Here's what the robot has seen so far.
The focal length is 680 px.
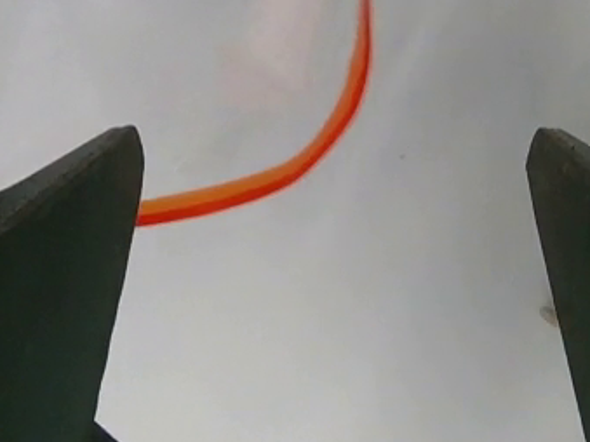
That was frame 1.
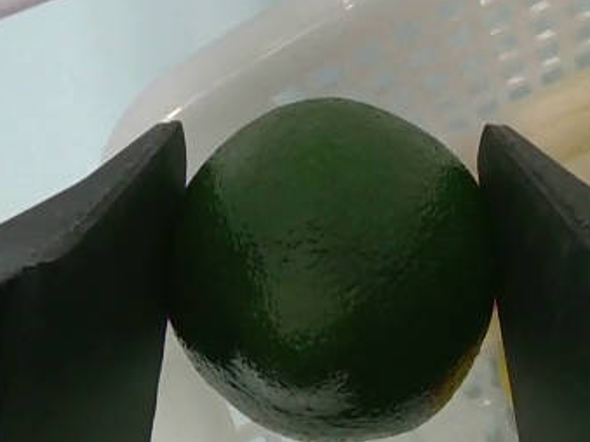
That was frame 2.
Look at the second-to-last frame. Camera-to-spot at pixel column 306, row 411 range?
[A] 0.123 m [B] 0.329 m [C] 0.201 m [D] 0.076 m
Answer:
B
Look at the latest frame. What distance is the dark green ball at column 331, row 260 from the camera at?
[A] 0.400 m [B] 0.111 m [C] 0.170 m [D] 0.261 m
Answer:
B
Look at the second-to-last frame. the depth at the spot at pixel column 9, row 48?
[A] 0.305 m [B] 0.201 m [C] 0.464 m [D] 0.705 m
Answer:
C
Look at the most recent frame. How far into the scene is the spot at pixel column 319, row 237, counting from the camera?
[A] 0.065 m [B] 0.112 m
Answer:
B
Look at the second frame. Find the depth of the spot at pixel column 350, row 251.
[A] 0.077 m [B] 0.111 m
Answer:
B
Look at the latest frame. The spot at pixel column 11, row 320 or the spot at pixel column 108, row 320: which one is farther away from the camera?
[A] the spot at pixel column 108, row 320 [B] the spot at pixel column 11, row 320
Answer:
A
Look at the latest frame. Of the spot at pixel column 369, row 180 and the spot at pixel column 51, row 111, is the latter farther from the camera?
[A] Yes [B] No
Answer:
A
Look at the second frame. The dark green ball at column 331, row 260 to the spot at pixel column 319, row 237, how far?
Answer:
0.004 m
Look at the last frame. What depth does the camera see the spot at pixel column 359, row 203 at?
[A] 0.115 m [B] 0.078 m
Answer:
A
